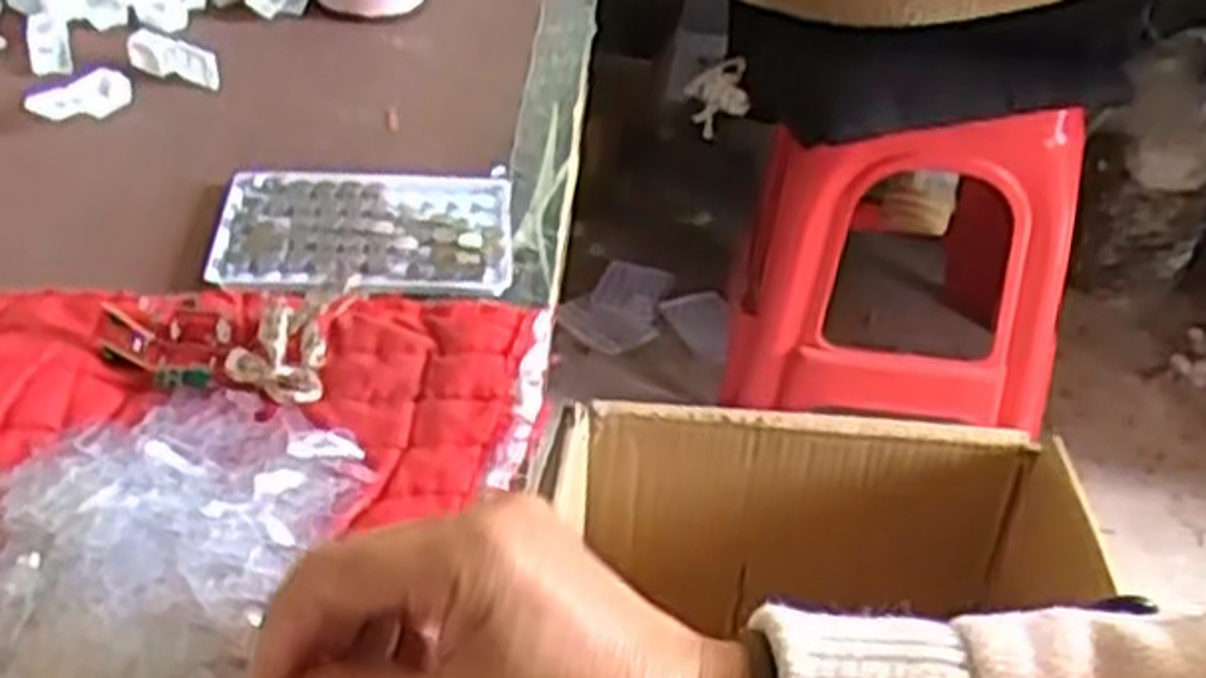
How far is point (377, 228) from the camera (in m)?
0.612
